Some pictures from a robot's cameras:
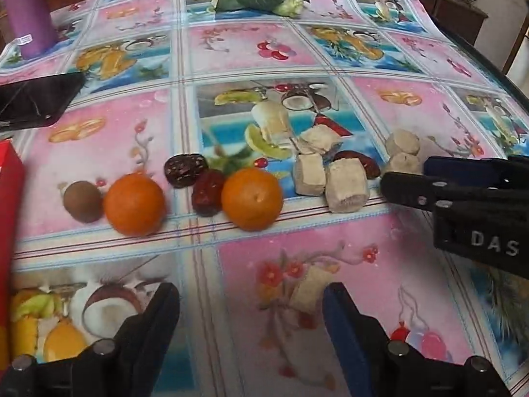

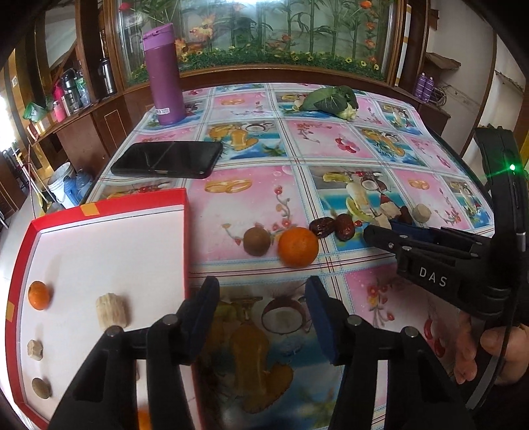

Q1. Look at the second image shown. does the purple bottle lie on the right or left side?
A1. left

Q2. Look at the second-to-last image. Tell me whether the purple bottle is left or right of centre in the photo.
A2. left

